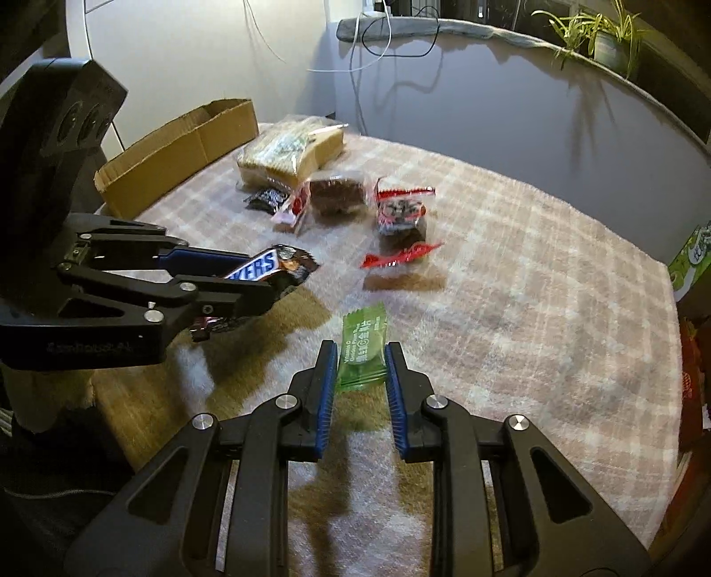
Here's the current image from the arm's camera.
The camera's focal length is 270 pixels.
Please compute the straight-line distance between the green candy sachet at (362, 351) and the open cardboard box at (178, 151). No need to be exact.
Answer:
342mm.
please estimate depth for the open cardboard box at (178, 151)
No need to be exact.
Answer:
270mm.
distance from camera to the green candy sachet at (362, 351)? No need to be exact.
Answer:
118mm.
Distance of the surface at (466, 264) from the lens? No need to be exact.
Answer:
187mm.
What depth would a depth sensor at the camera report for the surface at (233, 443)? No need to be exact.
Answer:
61mm.
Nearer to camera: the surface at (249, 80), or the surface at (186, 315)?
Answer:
The surface at (186, 315).
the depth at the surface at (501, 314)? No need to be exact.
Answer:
159mm.
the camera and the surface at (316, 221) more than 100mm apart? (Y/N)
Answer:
Y.
